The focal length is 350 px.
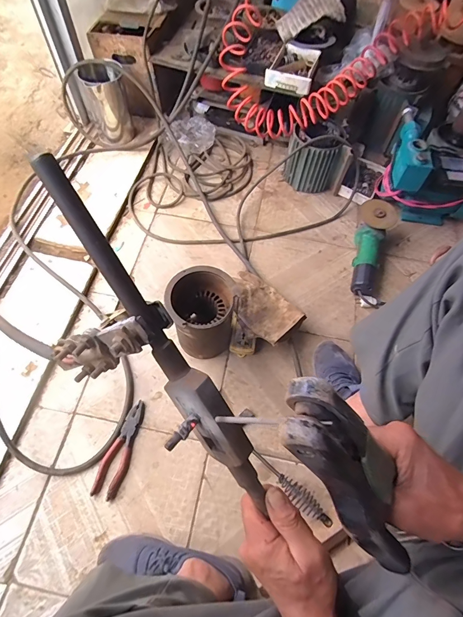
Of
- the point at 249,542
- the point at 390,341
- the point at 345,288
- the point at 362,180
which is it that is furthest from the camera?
the point at 362,180

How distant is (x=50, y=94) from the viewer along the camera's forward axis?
1.211m

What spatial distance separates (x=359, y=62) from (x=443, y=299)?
0.923 metres

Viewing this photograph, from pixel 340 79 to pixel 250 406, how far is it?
951mm

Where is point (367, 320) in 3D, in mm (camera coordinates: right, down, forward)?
(257, 23, 656)

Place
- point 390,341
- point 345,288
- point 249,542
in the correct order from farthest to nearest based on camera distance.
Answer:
point 345,288 → point 390,341 → point 249,542

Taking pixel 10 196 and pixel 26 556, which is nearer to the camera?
pixel 26 556

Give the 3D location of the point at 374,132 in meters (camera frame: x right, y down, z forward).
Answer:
(0.489, -0.599, 1.177)

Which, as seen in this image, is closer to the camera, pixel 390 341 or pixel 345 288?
pixel 390 341

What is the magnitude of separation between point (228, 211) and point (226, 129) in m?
0.389

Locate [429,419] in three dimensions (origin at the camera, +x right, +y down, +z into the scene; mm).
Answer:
(241, 135, 419)

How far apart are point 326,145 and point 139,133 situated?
25.67 inches

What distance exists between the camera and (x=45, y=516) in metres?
0.663

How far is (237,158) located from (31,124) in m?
0.683

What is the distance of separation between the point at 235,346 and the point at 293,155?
61.2 centimetres

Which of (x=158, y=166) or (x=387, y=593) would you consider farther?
(x=158, y=166)

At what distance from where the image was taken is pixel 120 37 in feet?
3.463

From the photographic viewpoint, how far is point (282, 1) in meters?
1.161

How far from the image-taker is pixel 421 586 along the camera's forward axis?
32.1 centimetres

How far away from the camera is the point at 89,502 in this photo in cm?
67.6

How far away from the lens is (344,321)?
0.881 m

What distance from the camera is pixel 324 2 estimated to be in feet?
3.585

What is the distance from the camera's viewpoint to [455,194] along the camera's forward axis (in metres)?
0.940
